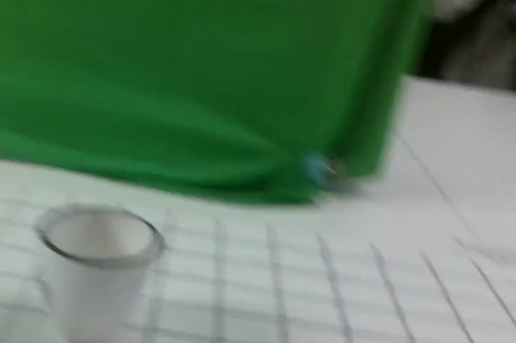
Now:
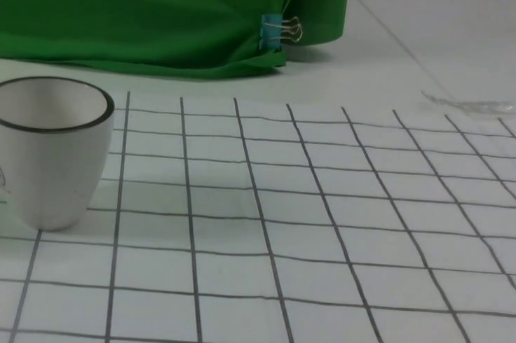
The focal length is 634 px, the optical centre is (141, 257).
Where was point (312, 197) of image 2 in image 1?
[337, 331]
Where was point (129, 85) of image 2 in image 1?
[169, 203]
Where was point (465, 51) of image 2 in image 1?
[498, 194]
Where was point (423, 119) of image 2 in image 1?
[450, 261]
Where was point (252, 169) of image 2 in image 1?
[281, 298]
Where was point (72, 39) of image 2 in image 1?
[121, 156]
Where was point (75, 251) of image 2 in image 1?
out of view
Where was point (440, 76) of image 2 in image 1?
[471, 218]
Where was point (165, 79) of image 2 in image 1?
[204, 200]
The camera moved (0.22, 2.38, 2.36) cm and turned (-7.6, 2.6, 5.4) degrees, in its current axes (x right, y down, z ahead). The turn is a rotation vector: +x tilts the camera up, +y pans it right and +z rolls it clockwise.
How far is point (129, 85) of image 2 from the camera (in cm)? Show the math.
In image 1: (169, 203)
Lens distortion: small
With the camera's turn undone = (169, 203) rotated by (7.6, -2.6, -5.4) degrees = (131, 116)
Parallax in y = 116 - 85 = 31 px
Pixels from centre = 116 - 257 = -141 px
Depth = (focal length * move down - pixels from centre * move ahead) / parallax = (634 * 2.38 - (-141) * 2.36) / 31 = (1508.92 - (-332.76)) / 31 = 1841.68 / 31 = 59.4 cm
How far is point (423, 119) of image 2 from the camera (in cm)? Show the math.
In image 1: (450, 261)
Lens distortion: small
With the camera's turn undone = (450, 261) rotated by (7.6, -2.6, -5.4) degrees = (413, 150)
Parallax in y = 150 - 119 = 31 px
Pixels from centre = 150 - 257 = -107 px
Depth = (focal length * move down - pixels from centre * move ahead) / parallax = (634 * 2.38 - (-107) * 2.36) / 31 = (1508.92 - (-252.52)) / 31 = 1761.44 / 31 = 56.8 cm
